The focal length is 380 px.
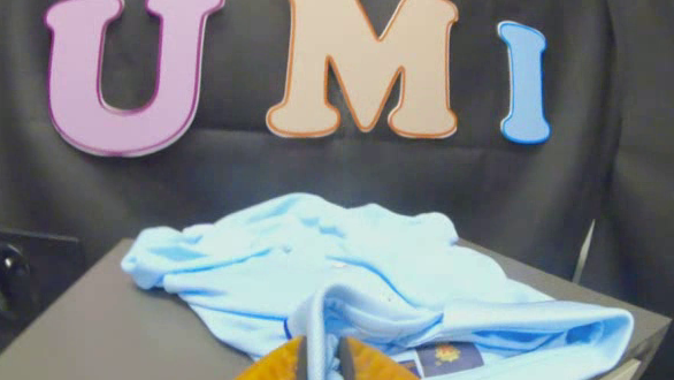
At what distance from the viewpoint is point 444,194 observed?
2.131ft

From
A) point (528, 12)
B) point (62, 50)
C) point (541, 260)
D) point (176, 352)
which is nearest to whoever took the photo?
point (176, 352)

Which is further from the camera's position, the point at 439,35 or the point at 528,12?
the point at 528,12

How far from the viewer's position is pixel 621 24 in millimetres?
771

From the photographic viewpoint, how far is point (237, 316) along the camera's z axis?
18.7cm

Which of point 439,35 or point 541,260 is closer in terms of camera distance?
point 439,35

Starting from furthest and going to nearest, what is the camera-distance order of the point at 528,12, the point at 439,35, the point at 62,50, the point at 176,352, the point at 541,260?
the point at 541,260 → the point at 528,12 → the point at 439,35 → the point at 62,50 → the point at 176,352

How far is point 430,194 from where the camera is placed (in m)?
0.64

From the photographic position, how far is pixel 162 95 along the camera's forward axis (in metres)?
0.49

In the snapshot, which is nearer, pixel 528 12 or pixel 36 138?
pixel 36 138

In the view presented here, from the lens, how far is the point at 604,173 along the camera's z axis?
0.81 meters

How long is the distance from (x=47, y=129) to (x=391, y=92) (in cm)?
56.4

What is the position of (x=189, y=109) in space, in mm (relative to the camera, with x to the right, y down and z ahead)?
(-215, -133, 509)

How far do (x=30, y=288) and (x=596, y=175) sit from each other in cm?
112.1

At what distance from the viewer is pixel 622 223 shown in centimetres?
82.3

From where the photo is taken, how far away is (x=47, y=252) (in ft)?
1.00

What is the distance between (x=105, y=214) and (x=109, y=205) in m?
0.02

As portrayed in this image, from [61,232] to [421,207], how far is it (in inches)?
24.19

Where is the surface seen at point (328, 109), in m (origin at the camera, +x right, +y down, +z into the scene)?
(-0.013, -0.137, 0.551)

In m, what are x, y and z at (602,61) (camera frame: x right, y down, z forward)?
(0.696, -0.384, 0.754)

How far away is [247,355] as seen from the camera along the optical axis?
0.548ft

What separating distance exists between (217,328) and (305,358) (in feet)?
0.26

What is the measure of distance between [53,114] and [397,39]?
1.885 feet
